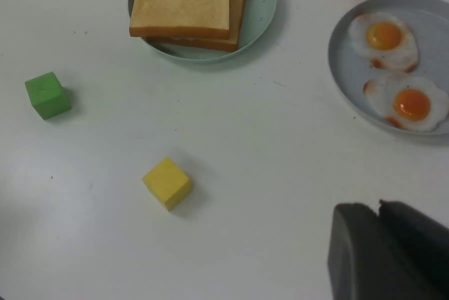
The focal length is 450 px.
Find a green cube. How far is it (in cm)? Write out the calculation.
Pixel: (50, 102)
Edge pixels: (39, 76), (55, 115)
Size in pixels = sqrt((55 - 39)**2 + (115 - 76)**2) = 42 px
Real size ~ 4.8 cm
Distance = focal length * real size / size in pixels = 450 * 4.8 / 42 = 51.4 cm
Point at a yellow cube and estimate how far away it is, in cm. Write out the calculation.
Pixel: (170, 185)
Edge pixels: (154, 168), (182, 199)
Size in pixels = sqrt((182 - 154)**2 + (199 - 168)**2) = 42 px
Real size ~ 4.4 cm
Distance = focal length * real size / size in pixels = 450 * 4.4 / 42 = 47.1 cm
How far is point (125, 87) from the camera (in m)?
0.542
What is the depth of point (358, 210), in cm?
10.3
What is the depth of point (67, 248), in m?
0.465
